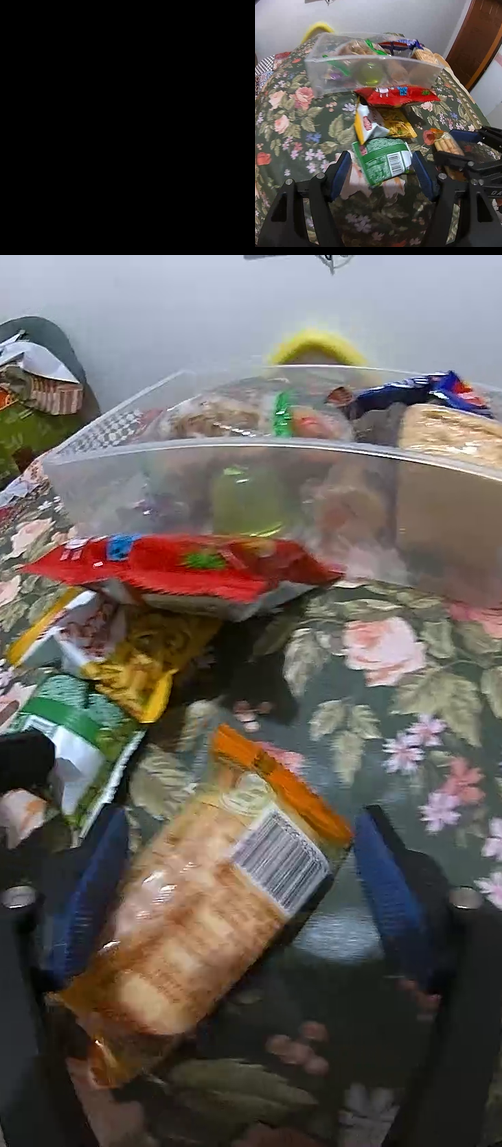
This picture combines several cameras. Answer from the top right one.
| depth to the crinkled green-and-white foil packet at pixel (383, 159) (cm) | 11.7 |
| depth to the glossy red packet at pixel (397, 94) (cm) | 11.9 |
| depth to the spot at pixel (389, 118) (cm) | 14.8 |
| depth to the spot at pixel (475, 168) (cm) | 7.8 |
